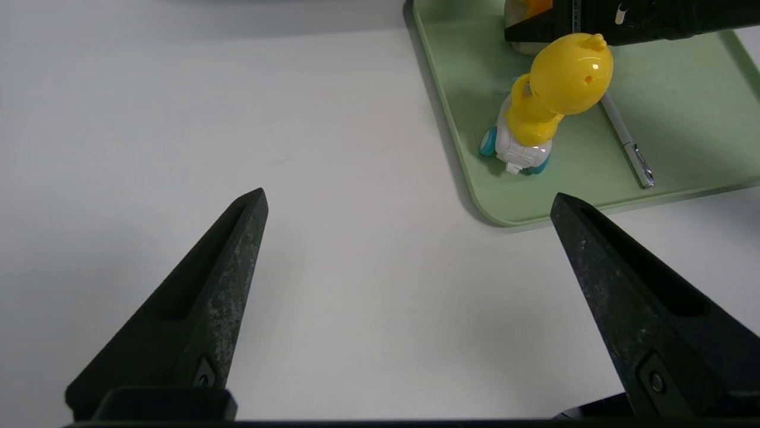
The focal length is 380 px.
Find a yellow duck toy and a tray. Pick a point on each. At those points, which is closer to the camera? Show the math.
Yellow duck toy: pixel (563, 87), depth ≈ 25.5 cm
Tray: pixel (684, 85), depth ≈ 41.3 cm
Depths: 25.5 < 41.3
Closer to the camera: yellow duck toy
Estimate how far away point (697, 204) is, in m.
0.364
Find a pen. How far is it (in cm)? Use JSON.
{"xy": [642, 171], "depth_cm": 35.5}
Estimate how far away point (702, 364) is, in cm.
6.6
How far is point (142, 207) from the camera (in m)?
0.289
